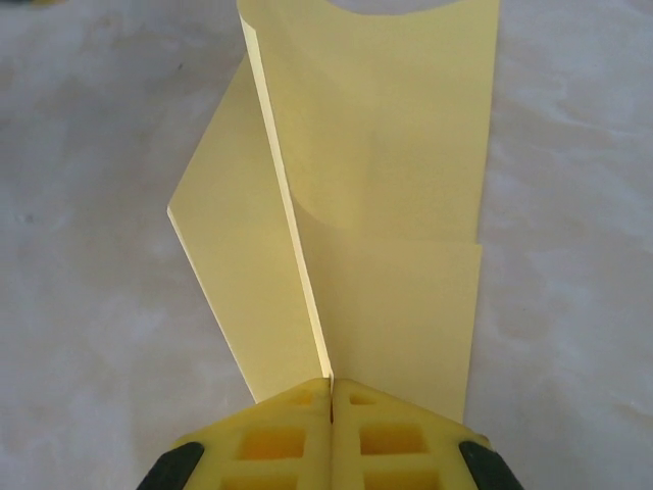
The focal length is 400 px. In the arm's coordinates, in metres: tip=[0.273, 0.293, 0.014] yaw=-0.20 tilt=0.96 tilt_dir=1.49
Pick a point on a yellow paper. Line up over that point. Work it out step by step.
Yellow paper: pixel (225, 211)
Spot straight below the gripper: (332, 403)
Gap right in the picture ≈ -0.034 m
Gap up in the picture ≈ 0.058 m
Picture right, in the arm's axes = (cos(yaw), sin(yaw)) = (cos(-0.20), sin(-0.20)) = (0.980, -0.199)
Picture up, in the arm's axes = (-sin(yaw), cos(yaw)) = (0.199, 0.980)
Move = gap right × picture right + gap up × picture up = -0.034 × (0.980, -0.199) + 0.058 × (0.199, 0.980) = (-0.022, 0.064) m
New position = tip + move = (0.273, 0.293) + (-0.022, 0.064) = (0.251, 0.357) m
Length of the move = √((-0.022)² + 0.064²) = 0.068 m
Lined up before the move (within 0.02 m)? 0.068 ≥ 0.02, so no
